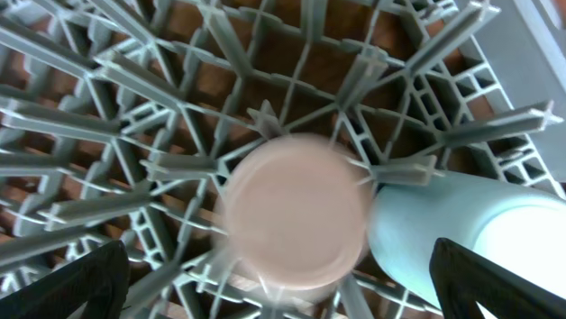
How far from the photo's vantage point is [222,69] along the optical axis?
0.712ft

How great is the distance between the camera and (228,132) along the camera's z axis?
20.9 centimetres

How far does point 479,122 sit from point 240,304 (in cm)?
19.1

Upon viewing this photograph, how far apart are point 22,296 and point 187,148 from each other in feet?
0.522

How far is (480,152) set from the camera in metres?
0.197

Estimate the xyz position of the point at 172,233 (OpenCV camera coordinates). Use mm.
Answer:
(-81, 54, 213)

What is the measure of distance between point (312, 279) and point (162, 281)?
0.097 m

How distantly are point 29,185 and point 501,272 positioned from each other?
29.1 cm

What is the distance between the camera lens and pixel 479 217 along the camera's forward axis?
0.366 feet

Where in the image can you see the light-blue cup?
(456, 232)

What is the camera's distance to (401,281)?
156 mm

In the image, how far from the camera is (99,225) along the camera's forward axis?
0.697 ft

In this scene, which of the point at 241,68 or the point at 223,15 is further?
the point at 241,68

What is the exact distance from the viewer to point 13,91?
0.219 m

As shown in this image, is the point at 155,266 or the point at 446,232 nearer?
the point at 446,232

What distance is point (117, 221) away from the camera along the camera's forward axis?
213 mm

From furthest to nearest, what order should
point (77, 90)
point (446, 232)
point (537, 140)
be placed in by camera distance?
point (77, 90) → point (537, 140) → point (446, 232)

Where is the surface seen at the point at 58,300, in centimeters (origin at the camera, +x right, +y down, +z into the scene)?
(-4.8, 3.0, 6.2)
